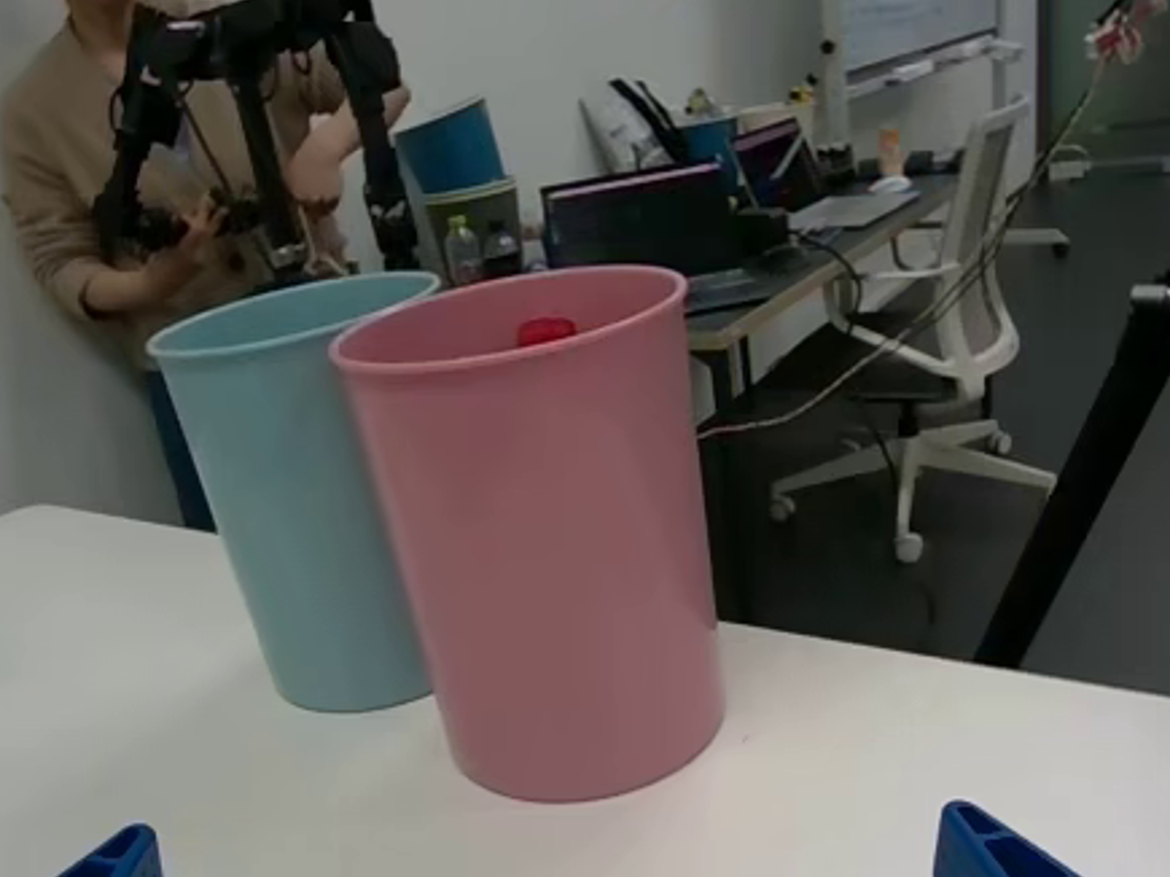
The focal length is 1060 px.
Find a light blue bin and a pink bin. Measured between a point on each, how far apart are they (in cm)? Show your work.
Light blue bin: at (278, 450), depth ~ 53.8 cm
Pink bin: at (552, 547), depth ~ 44.3 cm
Offset across the image ~ 14.7 cm
Depth offset = 53.8 - 44.3 = 9.5 cm
Distance = sqrt(offset across the image**2 + depth offset**2) = sqrt(14.7**2 + 9.5**2) = 17.5 cm
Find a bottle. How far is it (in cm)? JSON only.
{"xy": [461, 254], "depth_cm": 169.9}
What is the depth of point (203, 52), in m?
1.168
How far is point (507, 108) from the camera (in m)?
2.283
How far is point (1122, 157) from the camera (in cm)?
499.6
